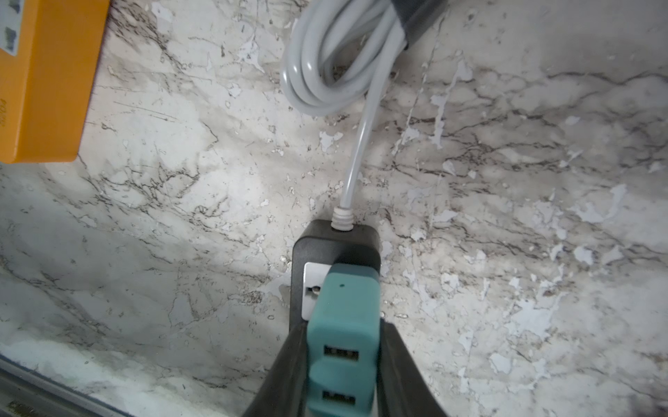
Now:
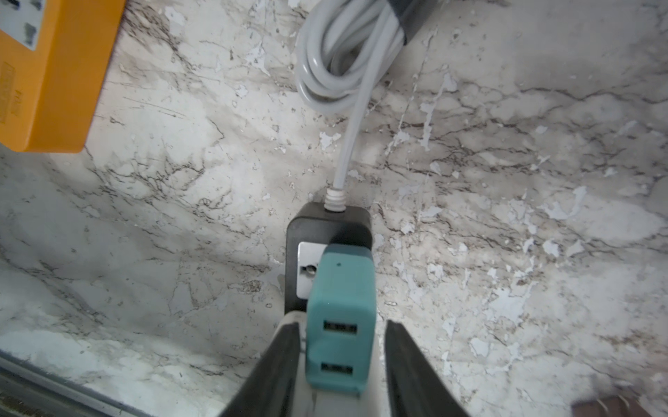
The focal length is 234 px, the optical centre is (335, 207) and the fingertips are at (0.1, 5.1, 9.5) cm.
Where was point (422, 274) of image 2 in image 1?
[435, 284]
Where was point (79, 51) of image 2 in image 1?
[63, 55]
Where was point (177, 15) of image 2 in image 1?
[164, 10]
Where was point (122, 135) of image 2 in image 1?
[115, 141]
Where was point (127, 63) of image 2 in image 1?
[116, 65]
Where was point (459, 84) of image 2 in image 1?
[475, 72]
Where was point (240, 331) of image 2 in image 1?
[242, 344]
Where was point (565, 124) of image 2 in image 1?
[601, 113]
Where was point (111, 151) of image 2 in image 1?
[104, 159]
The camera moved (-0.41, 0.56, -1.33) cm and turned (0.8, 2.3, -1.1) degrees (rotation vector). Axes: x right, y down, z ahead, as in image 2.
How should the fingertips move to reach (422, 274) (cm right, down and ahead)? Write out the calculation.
Match in image 1: (435, 284)
Lens distortion: small
With the camera's turn undone = (435, 284) rotated by (-0.8, -2.3, 1.1) degrees = (423, 288)
Shift in y = 288 - 274 = 14 px
Pixels from centre = 288 - 207 = 81 px
Depth = (focal length · move down - pixels from centre · move ahead) / shift = (234 · 0.56 - 81 · (-1.33)) / 14 = (131.04 - (-107.73)) / 14 = 238.77 / 14 = 17.1 cm
Right of the camera ≈ 6.3 cm
Down from the camera ≈ 4.6 cm
From the fingertips = (right, down, depth) - fingertips = (6.3, 4.6, 17.1) - (0.1, 5.1, 9.5) = (6.2, -0.5, 7.6) cm
Between the fingers? no
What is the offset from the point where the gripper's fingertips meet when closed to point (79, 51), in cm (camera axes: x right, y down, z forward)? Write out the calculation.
Match in image 1: (63, 55)
Lens distortion: small
With the camera's turn undone = (63, 55) rotated by (-0.8, -2.3, 1.1) degrees = (46, 47)
Shift in x = 46 - 79 = -33 px
Pixels from centre = 46 - 335 = -289 px
Depth = (focal length · move right - pixels from centre · move ahead) / shift = (234 · (-0.41) - (-289) · (-1.33)) / (-33) = (-95.94 - 384.37) / (-33) = -480.31 / (-33) = 14.6 cm
Right of the camera ≈ -16.1 cm
Down from the camera ≈ -9.1 cm
From the fingertips = (right, down, depth) - fingertips = (-16.1, -9.1, 14.6) - (0.1, 5.1, 9.5) = (-16.2, -14.2, 5.1) cm
Between the fingers? no
